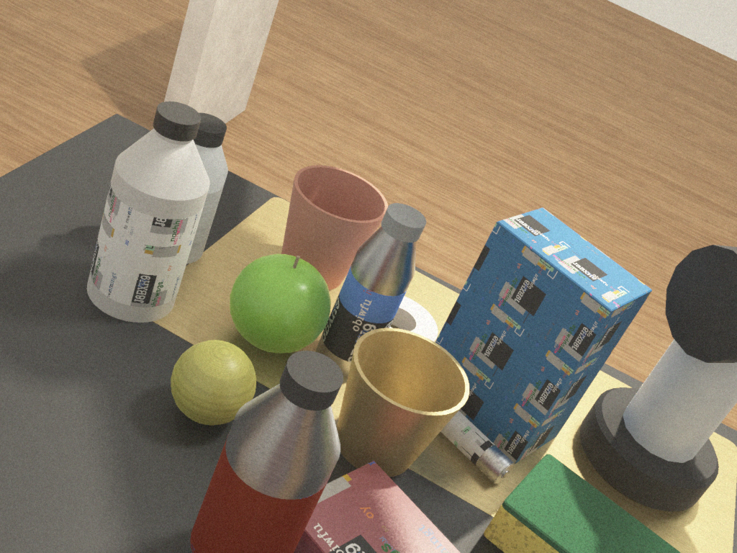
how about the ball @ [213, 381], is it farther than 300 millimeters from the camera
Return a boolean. True
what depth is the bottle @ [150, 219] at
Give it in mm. ~643 millimeters.
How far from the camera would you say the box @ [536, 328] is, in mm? ~675 millimeters.
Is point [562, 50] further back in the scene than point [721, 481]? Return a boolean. True
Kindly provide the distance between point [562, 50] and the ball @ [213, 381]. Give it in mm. ~3526 millimeters.
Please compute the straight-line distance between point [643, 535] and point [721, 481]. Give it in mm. ~181 millimeters.
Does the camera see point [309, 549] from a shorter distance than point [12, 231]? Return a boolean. True
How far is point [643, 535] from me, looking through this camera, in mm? ~646 millimeters.
